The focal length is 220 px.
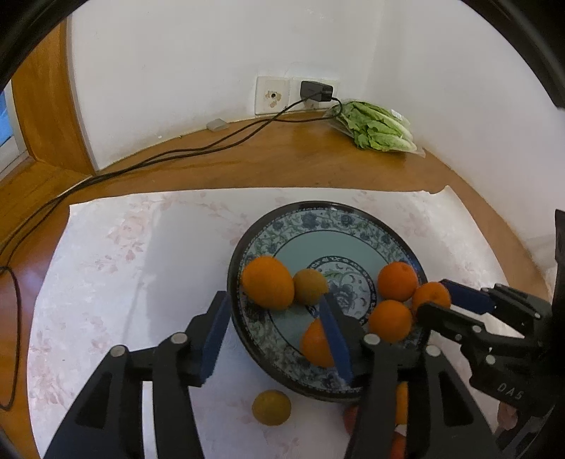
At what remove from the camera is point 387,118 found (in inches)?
14.33

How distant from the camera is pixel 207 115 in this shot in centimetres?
34.3

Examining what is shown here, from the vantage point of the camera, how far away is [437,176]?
377 millimetres

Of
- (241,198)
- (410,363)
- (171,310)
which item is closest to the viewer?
(410,363)

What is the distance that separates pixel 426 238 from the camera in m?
0.22

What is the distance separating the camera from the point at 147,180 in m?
0.25

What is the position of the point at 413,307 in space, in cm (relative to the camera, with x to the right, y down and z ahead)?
(10.5, 5.0, 13.3)

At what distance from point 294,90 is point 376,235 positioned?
1.314ft

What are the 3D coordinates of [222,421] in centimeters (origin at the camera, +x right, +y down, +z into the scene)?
(-3.2, 11.5, 9.9)

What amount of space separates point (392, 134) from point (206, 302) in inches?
18.08

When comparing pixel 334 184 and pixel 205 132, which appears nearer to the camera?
pixel 334 184

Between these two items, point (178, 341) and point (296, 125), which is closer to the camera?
point (178, 341)

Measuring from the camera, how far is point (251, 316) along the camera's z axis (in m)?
0.14

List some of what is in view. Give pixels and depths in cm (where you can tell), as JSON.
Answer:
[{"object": "charger cable", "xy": [212, 146]}, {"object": "large orange", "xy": [267, 287], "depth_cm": 13.4}, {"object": "yellowish fruit", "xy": [271, 407], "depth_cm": 9.6}, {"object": "blue-patterned plate", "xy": [353, 225], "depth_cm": 20.6}]

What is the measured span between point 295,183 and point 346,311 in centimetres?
17.4

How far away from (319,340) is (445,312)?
0.09m

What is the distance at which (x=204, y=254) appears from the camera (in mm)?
179

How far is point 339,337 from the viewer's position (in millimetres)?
79
